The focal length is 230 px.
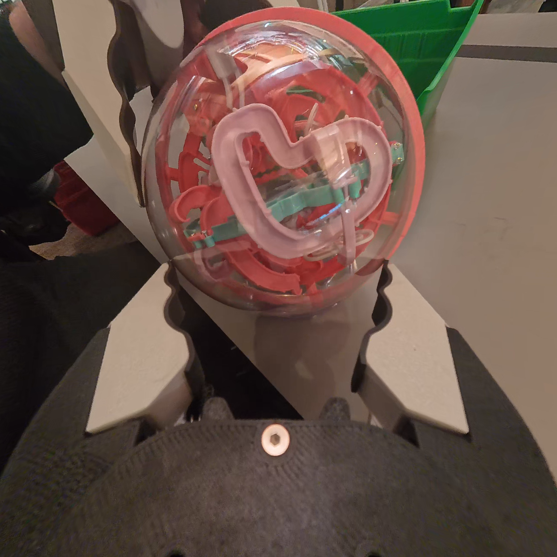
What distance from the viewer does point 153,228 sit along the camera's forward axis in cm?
11.9

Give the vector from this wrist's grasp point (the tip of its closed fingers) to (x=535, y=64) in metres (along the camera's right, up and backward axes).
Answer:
(0.368, 0.291, -0.183)

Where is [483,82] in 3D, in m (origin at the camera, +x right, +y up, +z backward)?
(0.298, 0.285, -0.340)

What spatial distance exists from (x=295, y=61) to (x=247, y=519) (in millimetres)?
142

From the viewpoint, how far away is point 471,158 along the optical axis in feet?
0.876

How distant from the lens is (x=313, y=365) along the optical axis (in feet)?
0.612

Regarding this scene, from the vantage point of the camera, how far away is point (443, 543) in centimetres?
3.7

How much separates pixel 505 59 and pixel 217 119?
529mm

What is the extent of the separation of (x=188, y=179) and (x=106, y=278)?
0.892 feet

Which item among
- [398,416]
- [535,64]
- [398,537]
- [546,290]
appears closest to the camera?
[398,537]

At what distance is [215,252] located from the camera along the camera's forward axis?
10.4 centimetres

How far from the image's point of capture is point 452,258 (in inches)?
8.24

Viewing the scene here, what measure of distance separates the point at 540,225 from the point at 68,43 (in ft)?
1.153

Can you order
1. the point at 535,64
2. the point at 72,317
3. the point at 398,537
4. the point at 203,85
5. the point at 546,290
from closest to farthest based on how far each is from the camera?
1. the point at 398,537
2. the point at 203,85
3. the point at 546,290
4. the point at 72,317
5. the point at 535,64

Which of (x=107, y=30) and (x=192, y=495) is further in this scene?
(x=107, y=30)

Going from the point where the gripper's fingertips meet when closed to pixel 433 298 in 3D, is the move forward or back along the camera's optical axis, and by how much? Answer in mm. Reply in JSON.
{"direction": "forward", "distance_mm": 42}

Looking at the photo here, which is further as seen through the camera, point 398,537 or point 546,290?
point 546,290

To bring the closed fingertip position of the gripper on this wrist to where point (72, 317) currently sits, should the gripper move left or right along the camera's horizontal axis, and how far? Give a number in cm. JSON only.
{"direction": "left", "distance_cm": 22.6}

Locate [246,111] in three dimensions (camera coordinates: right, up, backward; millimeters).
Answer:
(-12, 62, -87)

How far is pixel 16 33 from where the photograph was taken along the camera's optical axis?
17.2 cm

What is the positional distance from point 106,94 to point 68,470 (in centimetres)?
15.2

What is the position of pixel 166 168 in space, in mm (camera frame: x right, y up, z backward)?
(-50, 49, -105)

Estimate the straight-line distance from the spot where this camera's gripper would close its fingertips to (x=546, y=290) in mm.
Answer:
209

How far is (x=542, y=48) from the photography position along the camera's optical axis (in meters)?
0.354

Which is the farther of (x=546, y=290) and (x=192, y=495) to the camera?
(x=546, y=290)

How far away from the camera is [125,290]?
0.936 feet

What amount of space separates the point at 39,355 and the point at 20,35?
24.8 centimetres
